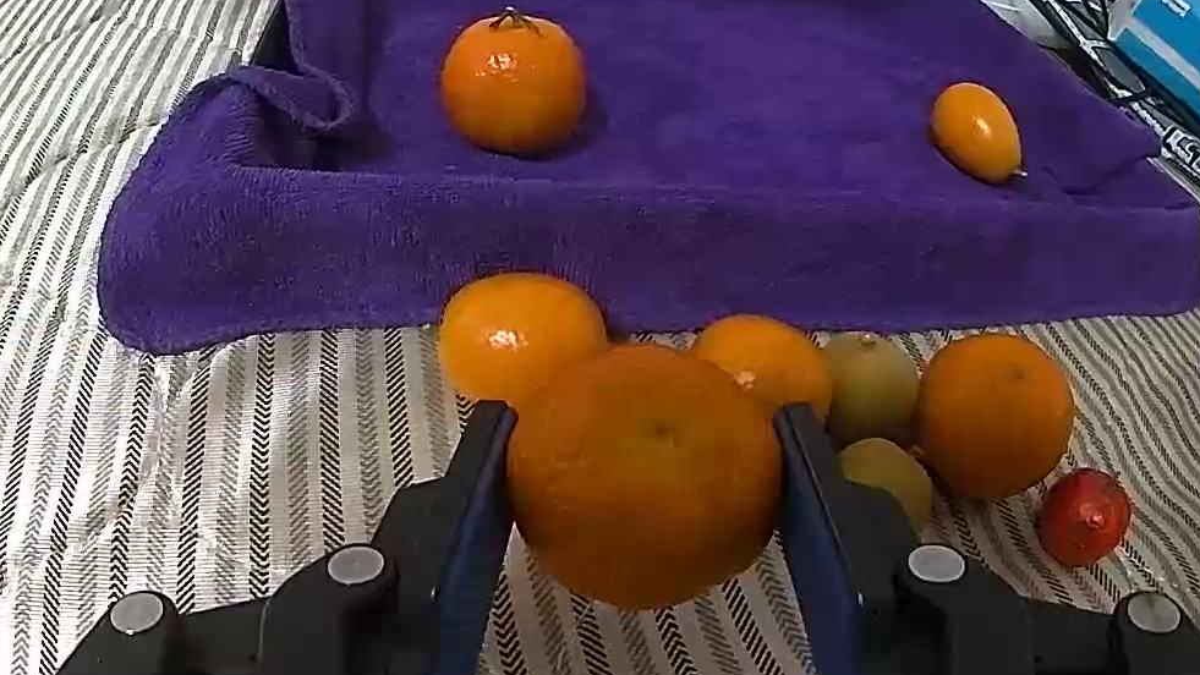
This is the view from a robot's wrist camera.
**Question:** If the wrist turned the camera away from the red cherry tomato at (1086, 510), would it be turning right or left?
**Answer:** Left.

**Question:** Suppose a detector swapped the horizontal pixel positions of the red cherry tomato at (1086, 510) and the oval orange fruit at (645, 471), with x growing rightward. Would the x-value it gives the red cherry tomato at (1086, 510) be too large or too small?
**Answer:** Too small.

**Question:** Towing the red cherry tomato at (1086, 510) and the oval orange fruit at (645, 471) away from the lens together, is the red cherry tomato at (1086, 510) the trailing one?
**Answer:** No.

